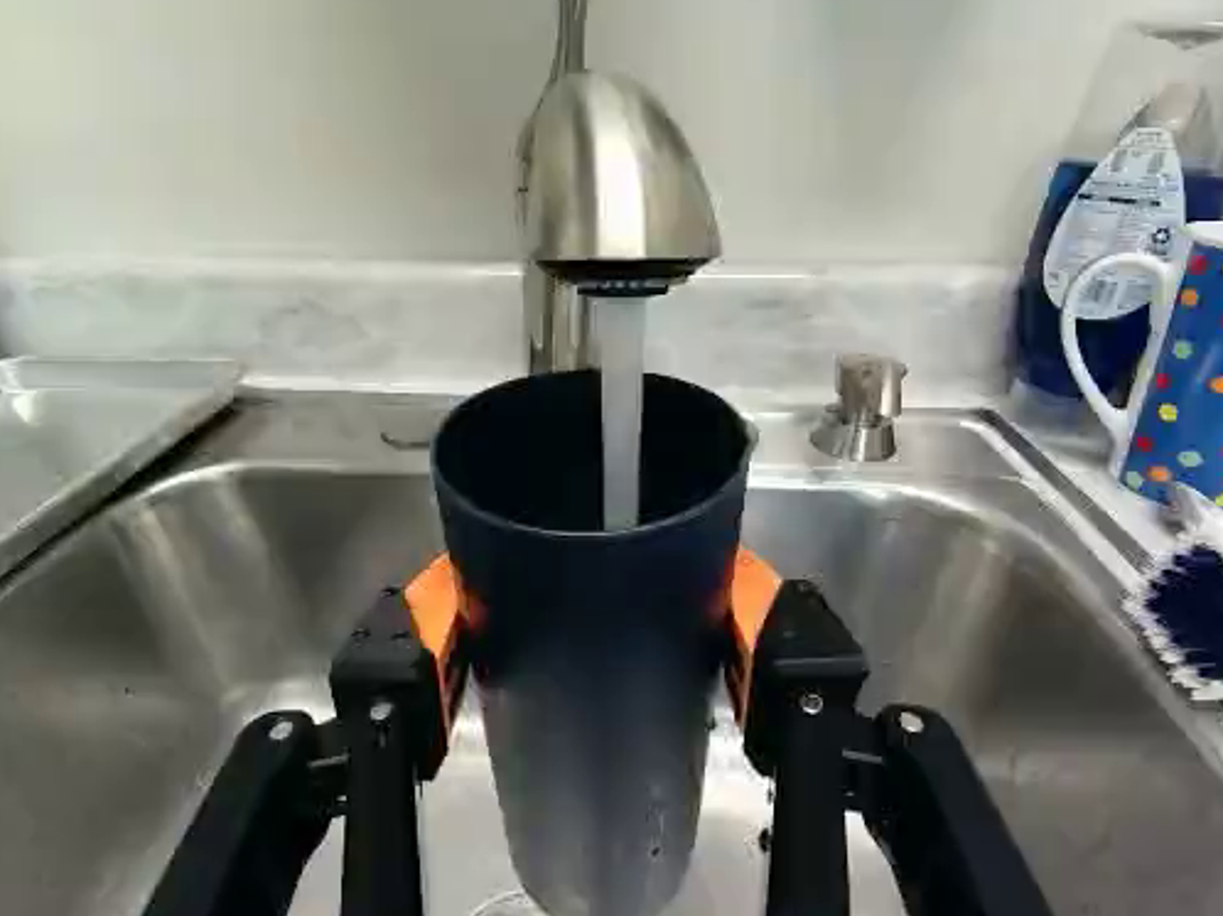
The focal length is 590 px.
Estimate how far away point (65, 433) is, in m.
0.451
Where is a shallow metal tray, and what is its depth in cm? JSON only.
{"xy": [3, 487], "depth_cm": 44.1}
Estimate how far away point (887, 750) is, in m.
0.117
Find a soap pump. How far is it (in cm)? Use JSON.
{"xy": [860, 406], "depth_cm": 37.1}
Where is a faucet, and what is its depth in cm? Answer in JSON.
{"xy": [615, 182], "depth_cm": 14.2}
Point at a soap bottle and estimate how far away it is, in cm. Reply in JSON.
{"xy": [1130, 212], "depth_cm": 33.3}
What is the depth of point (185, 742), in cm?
37.8
